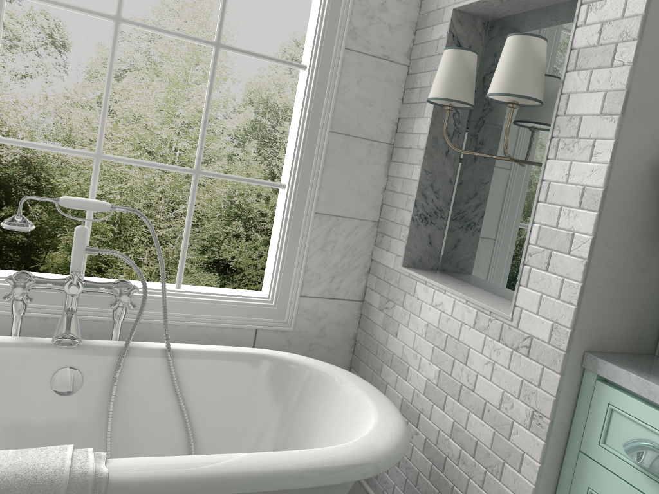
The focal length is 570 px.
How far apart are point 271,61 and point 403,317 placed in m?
1.21

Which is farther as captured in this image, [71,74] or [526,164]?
[71,74]

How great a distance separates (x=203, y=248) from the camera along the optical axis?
7549 mm

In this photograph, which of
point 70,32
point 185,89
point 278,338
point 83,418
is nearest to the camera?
point 83,418

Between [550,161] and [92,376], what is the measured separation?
169 centimetres

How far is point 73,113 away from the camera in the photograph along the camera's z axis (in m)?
6.70

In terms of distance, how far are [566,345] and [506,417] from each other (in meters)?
0.34

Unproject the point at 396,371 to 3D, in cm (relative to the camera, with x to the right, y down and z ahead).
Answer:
(28, 62, 237)

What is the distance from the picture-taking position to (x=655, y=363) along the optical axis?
164cm

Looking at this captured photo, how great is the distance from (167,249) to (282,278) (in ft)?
17.0

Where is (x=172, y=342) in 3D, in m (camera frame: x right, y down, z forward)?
(-0.66, 0.50, 2.39)

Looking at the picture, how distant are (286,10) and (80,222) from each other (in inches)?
148

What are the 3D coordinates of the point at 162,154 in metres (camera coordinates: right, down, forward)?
(-2.10, -0.86, 7.16)

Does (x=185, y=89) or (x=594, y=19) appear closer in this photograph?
(x=594, y=19)

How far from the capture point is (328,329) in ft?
8.76

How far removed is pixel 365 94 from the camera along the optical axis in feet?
8.37

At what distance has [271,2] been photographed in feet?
24.2

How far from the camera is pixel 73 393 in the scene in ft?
6.48

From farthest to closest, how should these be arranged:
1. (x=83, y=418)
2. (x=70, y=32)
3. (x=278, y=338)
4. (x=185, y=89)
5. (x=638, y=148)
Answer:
(x=185, y=89), (x=70, y=32), (x=278, y=338), (x=83, y=418), (x=638, y=148)

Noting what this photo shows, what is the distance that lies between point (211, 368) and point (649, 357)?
1484mm

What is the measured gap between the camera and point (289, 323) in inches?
102

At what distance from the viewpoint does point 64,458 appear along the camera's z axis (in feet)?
4.10
